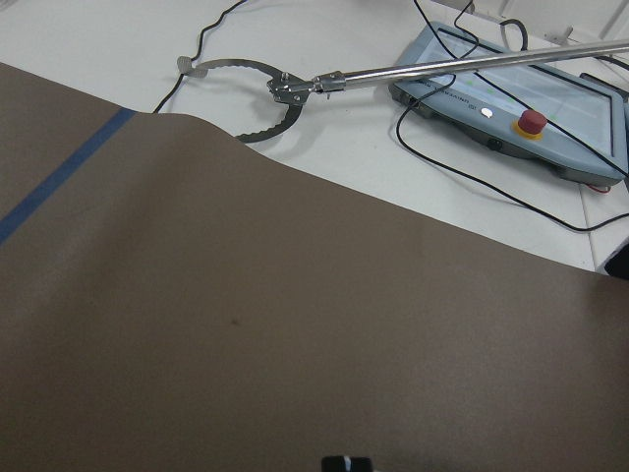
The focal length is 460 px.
**Question:** From this vantage point, how far off is point column 495, row 139?
**Answer:** Approx. 0.532m.

**Question:** From this vantage point, how far off is point column 474, row 264?
**Answer:** Approx. 0.271m.

**Question:** From this vantage point, how far off is point column 400, row 393?
**Answer:** Approx. 0.208m.

